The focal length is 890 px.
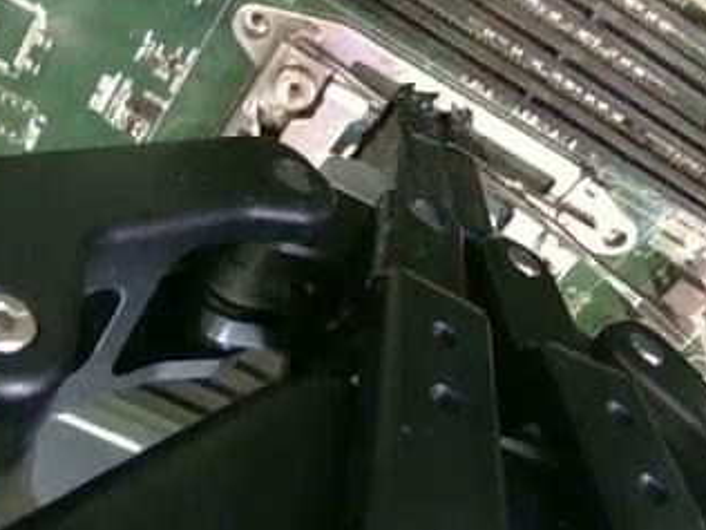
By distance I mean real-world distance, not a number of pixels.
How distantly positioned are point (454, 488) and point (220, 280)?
44 millimetres

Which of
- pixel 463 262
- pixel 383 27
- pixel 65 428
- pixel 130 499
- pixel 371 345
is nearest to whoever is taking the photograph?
pixel 130 499

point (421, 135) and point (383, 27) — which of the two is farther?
point (383, 27)

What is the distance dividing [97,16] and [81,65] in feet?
0.04

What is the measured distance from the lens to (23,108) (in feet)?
0.62

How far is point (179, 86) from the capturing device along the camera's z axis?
0.18 m

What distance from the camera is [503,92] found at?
18.1 centimetres

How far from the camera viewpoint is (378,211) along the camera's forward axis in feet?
0.39

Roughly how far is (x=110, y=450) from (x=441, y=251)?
0.492 ft

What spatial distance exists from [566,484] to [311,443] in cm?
2.6

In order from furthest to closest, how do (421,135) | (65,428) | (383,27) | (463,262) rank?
(65,428) → (383,27) → (421,135) → (463,262)

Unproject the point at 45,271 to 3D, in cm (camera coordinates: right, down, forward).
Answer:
(-2.7, 0.1, 7.7)

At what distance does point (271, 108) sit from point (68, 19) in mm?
45

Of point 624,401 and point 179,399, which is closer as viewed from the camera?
point 624,401

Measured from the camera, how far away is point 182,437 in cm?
7.6

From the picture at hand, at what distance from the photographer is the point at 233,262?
105mm

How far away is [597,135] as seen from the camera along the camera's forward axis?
0.18 metres

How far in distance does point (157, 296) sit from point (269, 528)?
1.67 inches

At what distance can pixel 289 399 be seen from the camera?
8.4 centimetres

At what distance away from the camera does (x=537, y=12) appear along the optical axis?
0.17m

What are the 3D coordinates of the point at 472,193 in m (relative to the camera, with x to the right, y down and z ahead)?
(0.019, -0.012, 0.142)

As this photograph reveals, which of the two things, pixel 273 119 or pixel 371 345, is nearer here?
pixel 371 345

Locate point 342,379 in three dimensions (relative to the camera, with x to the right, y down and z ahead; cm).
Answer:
(-0.1, 1.1, 9.0)
